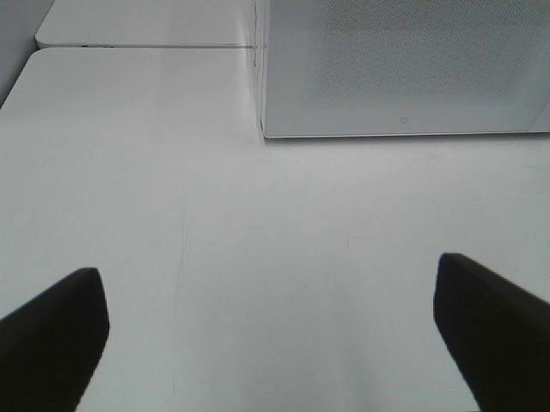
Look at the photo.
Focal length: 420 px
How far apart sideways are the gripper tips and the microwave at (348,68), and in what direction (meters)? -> 0.09 to the right
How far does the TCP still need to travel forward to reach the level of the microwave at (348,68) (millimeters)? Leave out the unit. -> 372
